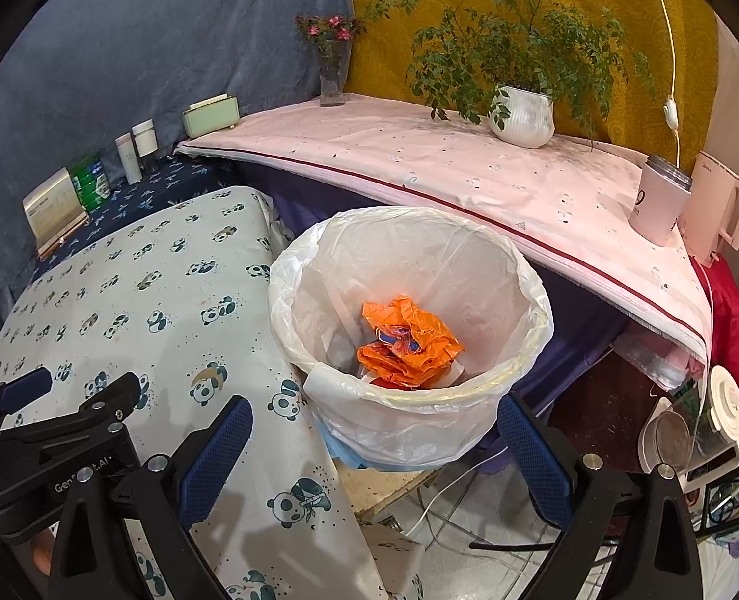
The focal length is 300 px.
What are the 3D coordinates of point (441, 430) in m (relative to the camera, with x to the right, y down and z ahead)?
(0.053, 0.096, 0.208)

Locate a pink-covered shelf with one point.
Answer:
(423,161)

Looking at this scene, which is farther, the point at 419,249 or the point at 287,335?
the point at 419,249

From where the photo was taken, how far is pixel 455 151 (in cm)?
48.3

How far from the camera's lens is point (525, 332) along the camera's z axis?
0.223m

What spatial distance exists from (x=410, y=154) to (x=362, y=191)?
0.130 m

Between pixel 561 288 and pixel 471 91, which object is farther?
pixel 471 91

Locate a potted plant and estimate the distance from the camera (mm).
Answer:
(521,115), 500 mm

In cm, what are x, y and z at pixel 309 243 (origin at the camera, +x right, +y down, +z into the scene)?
(-6.1, -5.7, 30.0)

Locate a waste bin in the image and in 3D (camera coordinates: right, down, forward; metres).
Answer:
(517, 372), at (0.098, 0.048, 0.182)

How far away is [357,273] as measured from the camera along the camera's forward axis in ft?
1.262

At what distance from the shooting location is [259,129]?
73.2 cm

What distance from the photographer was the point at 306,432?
7.12 inches

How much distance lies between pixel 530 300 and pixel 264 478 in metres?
0.243

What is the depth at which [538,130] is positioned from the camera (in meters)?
0.507

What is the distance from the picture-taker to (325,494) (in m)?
0.149

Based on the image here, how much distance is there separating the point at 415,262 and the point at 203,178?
69.8 centimetres

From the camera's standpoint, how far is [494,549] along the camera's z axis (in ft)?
1.863

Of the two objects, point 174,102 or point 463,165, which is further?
point 174,102

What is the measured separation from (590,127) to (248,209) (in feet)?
2.142
